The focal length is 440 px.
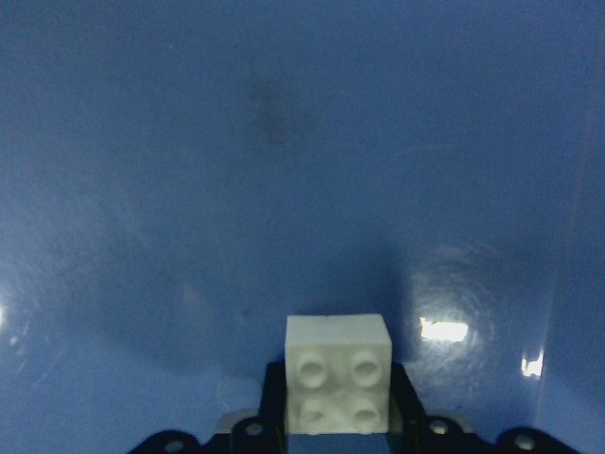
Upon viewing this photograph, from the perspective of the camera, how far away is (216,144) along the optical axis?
5.65 inches

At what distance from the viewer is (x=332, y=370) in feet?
0.454

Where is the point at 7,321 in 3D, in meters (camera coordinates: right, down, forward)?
(-0.102, 0.032, 0.149)

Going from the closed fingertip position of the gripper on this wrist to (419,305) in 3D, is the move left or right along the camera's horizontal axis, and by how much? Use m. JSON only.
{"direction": "right", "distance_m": 0.028}

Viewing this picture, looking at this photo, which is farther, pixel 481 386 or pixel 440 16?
pixel 481 386

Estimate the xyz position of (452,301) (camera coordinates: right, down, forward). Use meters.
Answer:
(0.052, 0.027, 0.155)

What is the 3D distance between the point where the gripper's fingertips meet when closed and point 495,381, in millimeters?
58

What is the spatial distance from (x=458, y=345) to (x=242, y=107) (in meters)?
0.113

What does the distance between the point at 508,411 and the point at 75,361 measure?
0.158 meters

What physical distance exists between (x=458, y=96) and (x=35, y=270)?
0.502 ft

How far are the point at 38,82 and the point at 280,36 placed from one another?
0.256 feet

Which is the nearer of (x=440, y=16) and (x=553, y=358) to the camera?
(x=440, y=16)

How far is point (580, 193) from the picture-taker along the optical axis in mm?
152

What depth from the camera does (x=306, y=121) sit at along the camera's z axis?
14.4 centimetres

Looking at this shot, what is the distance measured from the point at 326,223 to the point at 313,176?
0.055ft

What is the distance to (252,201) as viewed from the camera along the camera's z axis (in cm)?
14.7

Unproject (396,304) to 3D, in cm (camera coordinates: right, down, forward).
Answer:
(3.2, 2.7, 15.4)

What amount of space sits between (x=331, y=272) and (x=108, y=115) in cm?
9.0

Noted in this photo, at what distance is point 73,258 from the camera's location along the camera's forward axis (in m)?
0.147

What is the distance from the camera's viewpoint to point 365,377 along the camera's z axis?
0.449 feet

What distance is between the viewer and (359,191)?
148 mm

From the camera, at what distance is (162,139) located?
0.467 ft

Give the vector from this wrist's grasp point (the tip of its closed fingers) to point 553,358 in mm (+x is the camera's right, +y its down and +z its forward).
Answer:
(79, -9, 0)
